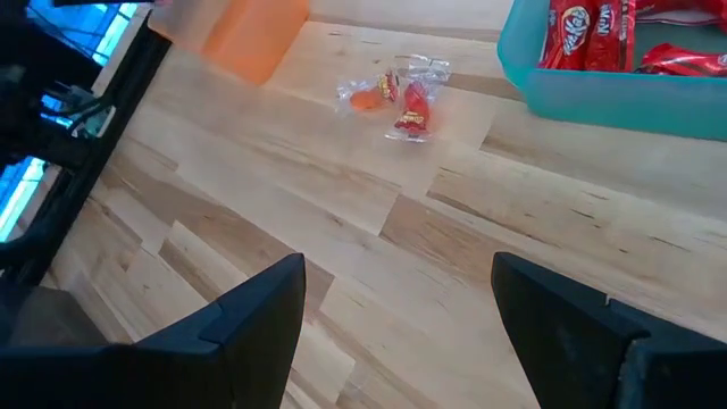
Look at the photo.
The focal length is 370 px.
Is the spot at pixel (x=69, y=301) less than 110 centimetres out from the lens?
Yep.
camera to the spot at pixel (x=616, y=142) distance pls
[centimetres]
23.2 centimetres.
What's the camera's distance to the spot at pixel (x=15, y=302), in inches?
16.4 inches.
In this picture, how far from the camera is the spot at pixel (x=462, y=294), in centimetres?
24.9 centimetres.
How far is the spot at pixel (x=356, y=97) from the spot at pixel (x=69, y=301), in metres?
0.447 metres.
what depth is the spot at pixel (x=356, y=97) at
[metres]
0.343 metres.
